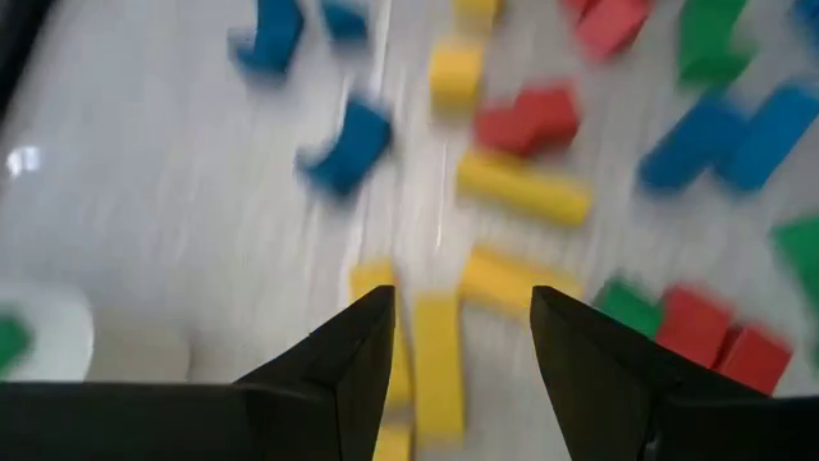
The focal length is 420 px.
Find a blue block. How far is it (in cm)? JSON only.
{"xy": [704, 136], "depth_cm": 19.5}
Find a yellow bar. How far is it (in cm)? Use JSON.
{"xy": [550, 196], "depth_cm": 22.7}
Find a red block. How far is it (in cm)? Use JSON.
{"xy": [692, 332], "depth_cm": 21.1}
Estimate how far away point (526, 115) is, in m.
0.238
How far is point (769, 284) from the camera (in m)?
0.230
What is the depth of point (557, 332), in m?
0.086
